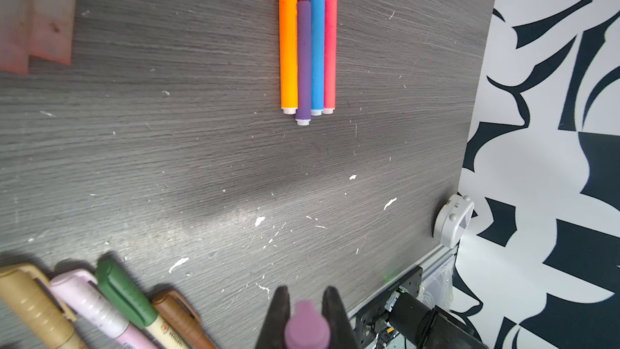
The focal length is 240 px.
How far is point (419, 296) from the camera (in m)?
0.537
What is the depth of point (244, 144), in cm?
21.3
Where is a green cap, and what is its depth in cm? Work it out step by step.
Position in the image: (118, 288)
Endpoints: (98, 265), (151, 324)
Size in pixels = sqrt((151 - 98)**2 + (324 - 265)**2) = 79 px
Real size ~ 5.8 cm
Depth = focal length * real size / size in pixels = 240 * 5.8 / 79 = 17.6 cm
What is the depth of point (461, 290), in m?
0.662
